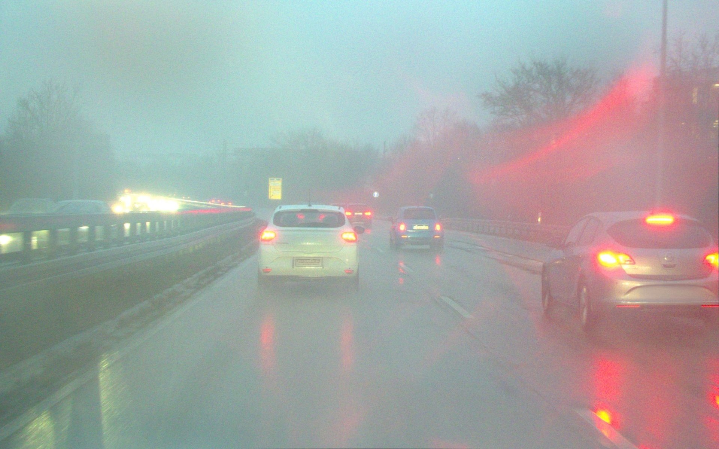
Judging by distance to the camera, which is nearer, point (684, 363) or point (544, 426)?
point (544, 426)

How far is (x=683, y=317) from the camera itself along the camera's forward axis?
14.1m

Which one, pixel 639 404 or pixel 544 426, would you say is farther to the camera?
pixel 639 404

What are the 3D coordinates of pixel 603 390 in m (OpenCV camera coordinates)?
(2.71, 1.87, 14.16)

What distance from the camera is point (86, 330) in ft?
46.7

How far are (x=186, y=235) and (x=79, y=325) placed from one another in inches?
607

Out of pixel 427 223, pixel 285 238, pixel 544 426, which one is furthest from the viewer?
pixel 427 223

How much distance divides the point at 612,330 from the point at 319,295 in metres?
7.00

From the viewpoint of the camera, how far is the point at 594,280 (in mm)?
14424

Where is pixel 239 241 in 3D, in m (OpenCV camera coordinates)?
(-1.88, 0.35, 20.41)

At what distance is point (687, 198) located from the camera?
14175 millimetres

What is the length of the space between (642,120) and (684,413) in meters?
3.24

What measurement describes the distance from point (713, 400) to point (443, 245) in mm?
27812

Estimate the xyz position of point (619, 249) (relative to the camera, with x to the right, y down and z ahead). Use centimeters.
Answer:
(292, 32, 1428)

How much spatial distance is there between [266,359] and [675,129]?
866 cm

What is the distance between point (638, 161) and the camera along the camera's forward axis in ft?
46.5

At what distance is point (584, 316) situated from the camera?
14.4m

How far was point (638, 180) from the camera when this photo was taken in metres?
14.2

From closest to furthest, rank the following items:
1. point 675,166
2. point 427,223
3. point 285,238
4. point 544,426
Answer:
point 544,426
point 675,166
point 285,238
point 427,223

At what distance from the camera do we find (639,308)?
14.3m

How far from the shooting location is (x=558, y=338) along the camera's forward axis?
47.2 feet

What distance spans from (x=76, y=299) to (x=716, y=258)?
8654 mm

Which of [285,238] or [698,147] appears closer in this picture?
[698,147]
